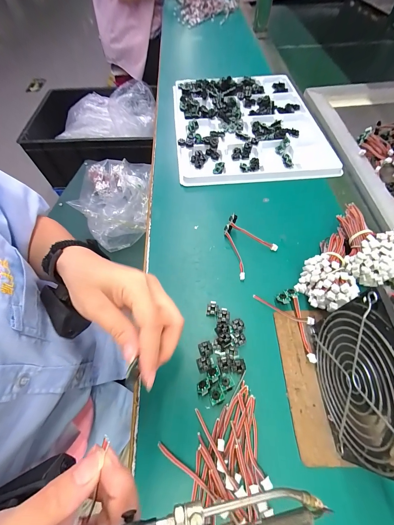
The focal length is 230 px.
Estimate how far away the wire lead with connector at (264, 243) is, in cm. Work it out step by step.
Edges: (229, 217), (276, 251)
Real size ≈ 8.2 cm
Size in pixels = √((276 − 229)² + (251 − 217)²) = 58 px
Depth = focal length × real size ÷ size in pixels = 230 × 8.2 ÷ 58 = 32.5 cm
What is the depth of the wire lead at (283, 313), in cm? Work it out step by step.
Edges: (253, 298), (314, 323)
Real size ≈ 8.0 cm
Size in pixels = √((314 − 253)² + (323 − 298)²) = 66 px
Depth = focal length × real size ÷ size in pixels = 230 × 8.0 ÷ 66 = 27.9 cm
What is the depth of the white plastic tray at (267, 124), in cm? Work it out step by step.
Edges: (178, 170), (340, 161)
Real size ≈ 33.7 cm
Size in pixels = √((340 − 178)² + (170 − 161)²) = 162 px
Depth = focal length × real size ÷ size in pixels = 230 × 33.7 ÷ 162 = 47.8 cm
